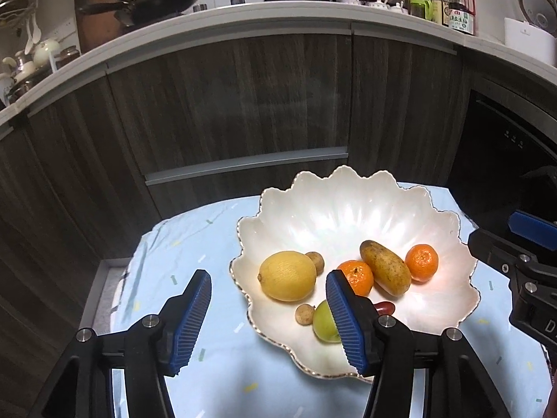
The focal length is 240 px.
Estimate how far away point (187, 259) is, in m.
0.32
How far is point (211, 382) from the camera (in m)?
0.20
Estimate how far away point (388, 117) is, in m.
0.56
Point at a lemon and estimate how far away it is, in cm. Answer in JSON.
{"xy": [287, 274], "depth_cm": 23.0}
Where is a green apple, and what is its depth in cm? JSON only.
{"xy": [325, 327], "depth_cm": 19.9}
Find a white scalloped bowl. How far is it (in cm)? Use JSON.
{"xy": [326, 215], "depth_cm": 33.7}
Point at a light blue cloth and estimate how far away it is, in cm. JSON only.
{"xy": [241, 399], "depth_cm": 18.3}
